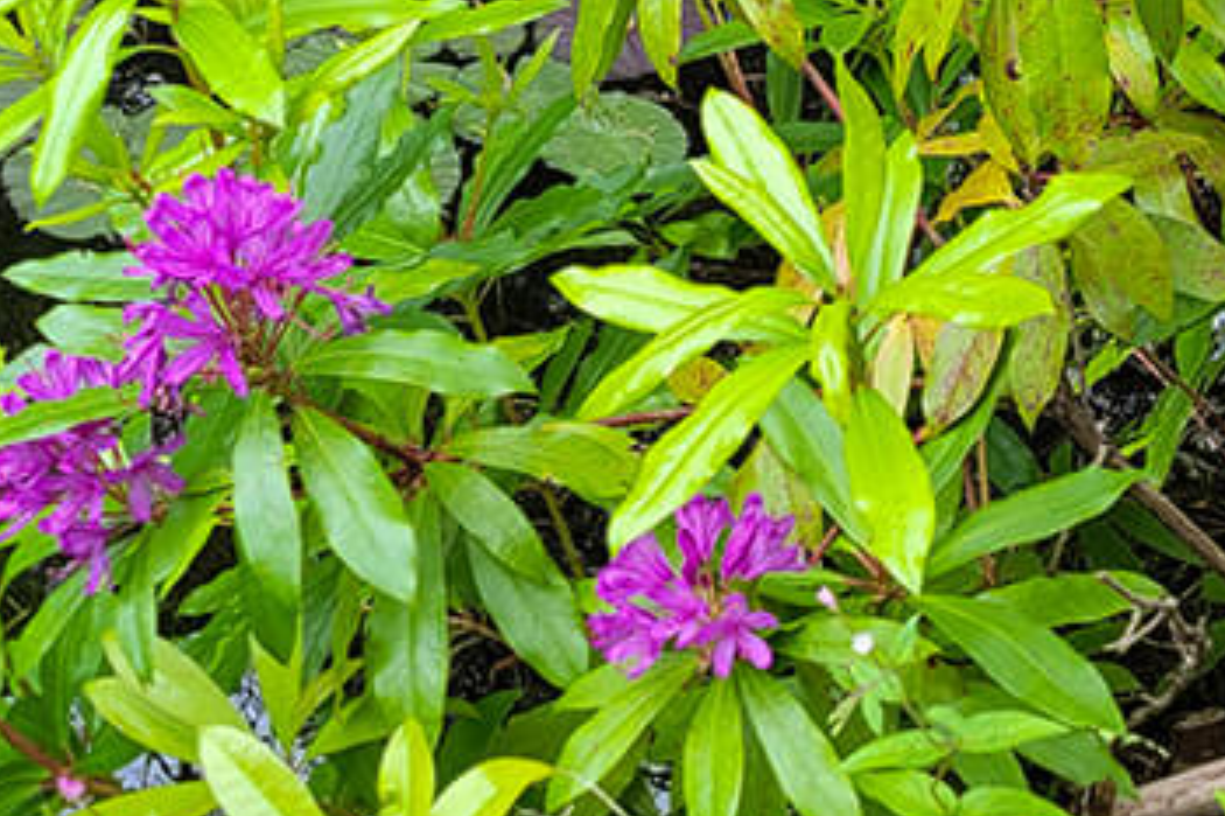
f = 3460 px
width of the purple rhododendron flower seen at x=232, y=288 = 0.10 m
